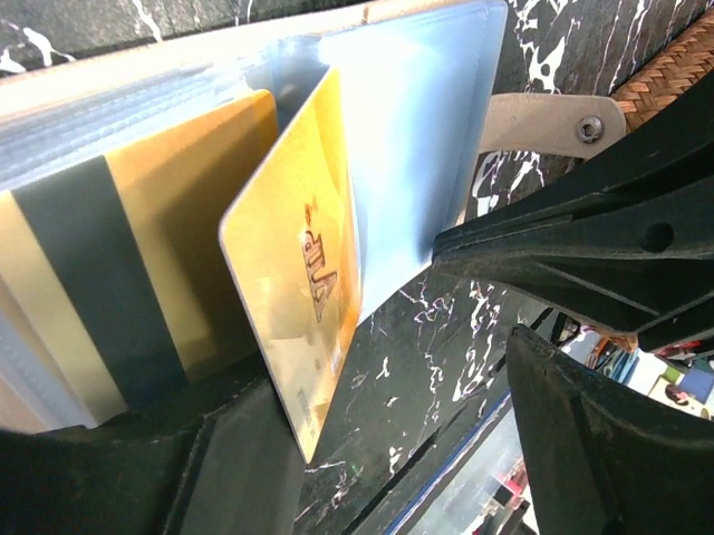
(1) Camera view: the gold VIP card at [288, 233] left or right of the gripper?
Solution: left
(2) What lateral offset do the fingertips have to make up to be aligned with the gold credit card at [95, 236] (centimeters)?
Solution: left by 5.2
